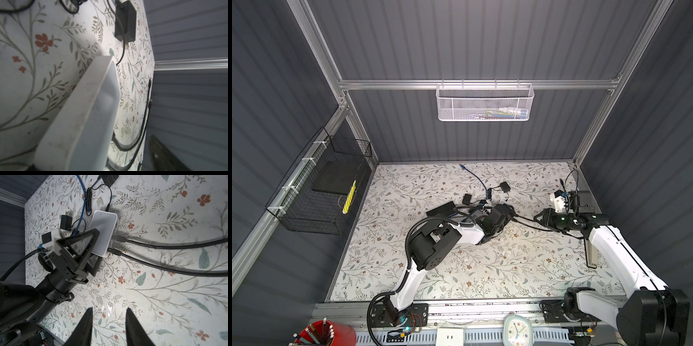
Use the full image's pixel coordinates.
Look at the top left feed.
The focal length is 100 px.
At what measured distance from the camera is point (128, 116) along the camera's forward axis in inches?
9.55

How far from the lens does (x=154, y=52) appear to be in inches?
21.77

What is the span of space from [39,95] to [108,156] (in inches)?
6.19

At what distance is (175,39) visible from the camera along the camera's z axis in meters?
0.454

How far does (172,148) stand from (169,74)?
35.2 centimetres

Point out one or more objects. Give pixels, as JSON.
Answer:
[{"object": "switch", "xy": [89, 110]}]

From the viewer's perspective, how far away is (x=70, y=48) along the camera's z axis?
9.5 cm

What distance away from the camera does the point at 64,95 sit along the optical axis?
0.091 metres

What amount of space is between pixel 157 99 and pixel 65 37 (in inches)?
21.89

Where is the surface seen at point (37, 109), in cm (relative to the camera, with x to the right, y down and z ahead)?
(-6.1, 1.8, 7.2)

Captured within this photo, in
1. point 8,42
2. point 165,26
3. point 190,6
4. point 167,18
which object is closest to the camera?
point 8,42

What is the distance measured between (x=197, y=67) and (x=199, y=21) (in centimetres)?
23.9

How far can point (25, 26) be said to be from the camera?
0.063 metres

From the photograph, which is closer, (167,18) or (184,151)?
(167,18)

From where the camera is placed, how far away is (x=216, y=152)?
39.1cm

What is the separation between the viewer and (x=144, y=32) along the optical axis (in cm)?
33.7

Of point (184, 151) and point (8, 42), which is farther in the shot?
point (184, 151)

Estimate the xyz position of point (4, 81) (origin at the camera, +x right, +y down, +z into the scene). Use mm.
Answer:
(-69, -2, 55)
